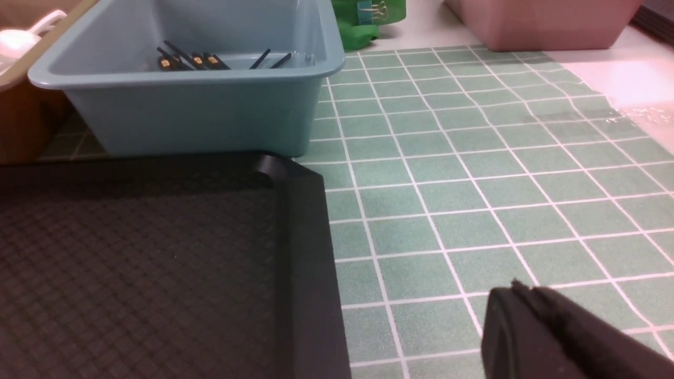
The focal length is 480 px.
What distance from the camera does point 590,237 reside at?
1.092ft

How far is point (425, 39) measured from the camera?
0.65 meters

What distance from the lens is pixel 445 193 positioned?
0.38 metres

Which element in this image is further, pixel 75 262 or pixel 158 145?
pixel 158 145

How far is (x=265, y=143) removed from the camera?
0.40 meters

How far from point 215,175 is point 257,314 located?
5.82 inches

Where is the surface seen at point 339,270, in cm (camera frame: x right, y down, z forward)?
(-0.5, 4.7, 31.1)

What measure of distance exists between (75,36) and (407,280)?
33.7 centimetres

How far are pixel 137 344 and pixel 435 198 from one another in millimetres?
227

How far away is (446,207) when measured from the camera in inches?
14.22

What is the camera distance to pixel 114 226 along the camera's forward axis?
339 millimetres

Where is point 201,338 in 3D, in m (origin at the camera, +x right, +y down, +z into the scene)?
(-0.080, 0.077, 0.264)

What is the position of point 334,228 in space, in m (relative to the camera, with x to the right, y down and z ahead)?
(-0.009, 0.022, 0.343)

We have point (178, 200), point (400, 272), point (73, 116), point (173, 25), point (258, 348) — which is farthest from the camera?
point (173, 25)

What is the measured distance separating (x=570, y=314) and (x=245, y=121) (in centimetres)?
31.9

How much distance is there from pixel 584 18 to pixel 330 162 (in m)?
0.39

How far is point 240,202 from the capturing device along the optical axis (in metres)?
0.36

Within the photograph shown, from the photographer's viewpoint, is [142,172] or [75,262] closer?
[75,262]

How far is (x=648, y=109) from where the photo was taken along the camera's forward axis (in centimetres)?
48.0

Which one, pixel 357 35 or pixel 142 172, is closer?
pixel 142 172

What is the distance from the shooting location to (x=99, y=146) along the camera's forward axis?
0.43m

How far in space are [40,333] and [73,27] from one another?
278 mm

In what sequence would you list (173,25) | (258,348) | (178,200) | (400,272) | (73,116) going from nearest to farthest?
(258,348), (400,272), (178,200), (73,116), (173,25)
